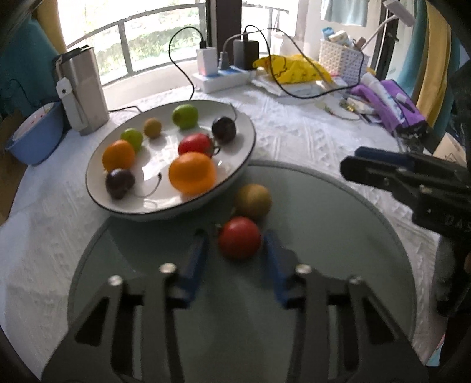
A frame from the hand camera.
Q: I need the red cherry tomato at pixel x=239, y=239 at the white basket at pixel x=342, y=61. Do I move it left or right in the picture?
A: right
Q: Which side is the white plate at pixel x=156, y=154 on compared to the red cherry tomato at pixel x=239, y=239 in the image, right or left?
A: left
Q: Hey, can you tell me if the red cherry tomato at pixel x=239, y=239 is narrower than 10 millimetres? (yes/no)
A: no
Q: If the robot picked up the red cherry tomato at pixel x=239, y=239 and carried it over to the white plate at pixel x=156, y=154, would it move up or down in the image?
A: up
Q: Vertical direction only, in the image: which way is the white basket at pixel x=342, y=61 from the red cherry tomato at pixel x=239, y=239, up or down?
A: up
